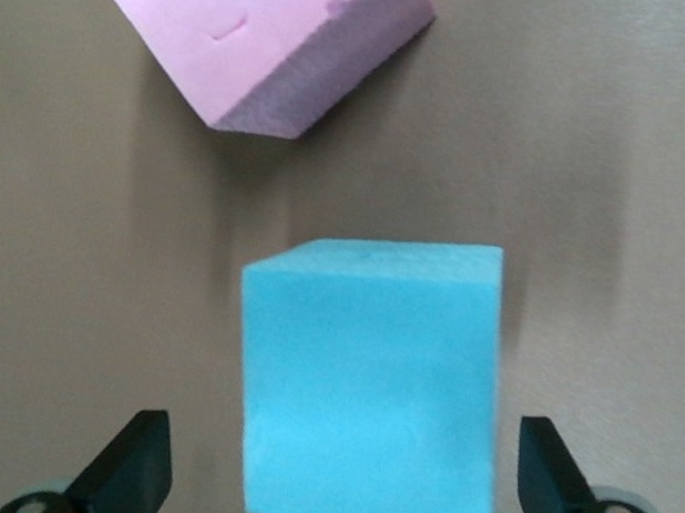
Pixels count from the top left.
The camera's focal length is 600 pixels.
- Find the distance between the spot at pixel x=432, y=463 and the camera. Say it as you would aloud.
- Five inches
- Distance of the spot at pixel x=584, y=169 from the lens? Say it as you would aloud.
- Seven inches
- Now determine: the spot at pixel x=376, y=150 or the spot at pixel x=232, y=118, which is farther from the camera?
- The spot at pixel x=376, y=150
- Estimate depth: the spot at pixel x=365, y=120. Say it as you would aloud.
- Seven inches
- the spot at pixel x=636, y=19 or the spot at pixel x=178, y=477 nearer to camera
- The spot at pixel x=636, y=19
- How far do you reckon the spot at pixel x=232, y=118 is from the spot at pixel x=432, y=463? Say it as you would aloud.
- Four inches
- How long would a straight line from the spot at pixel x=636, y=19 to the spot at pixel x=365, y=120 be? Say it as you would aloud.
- Three inches
